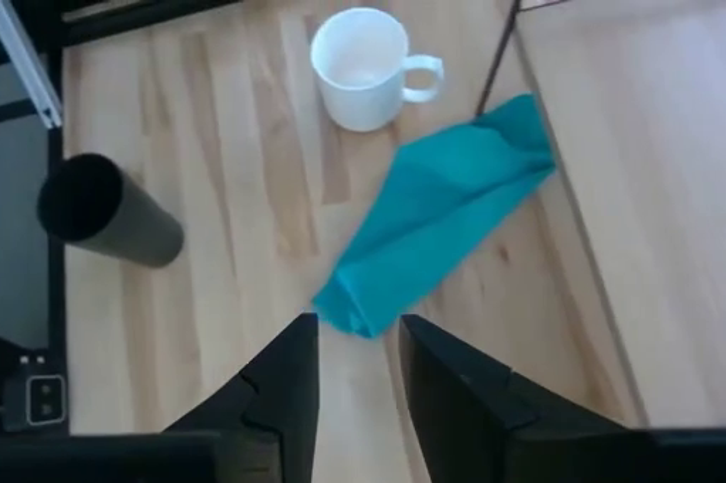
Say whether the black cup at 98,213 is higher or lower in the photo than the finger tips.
higher
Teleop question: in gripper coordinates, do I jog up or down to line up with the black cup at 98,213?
down
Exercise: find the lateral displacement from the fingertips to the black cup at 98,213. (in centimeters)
left 22.0 cm
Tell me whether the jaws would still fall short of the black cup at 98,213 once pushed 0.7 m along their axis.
no
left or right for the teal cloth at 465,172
right
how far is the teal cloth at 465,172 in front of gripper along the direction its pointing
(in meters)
~0.348 m
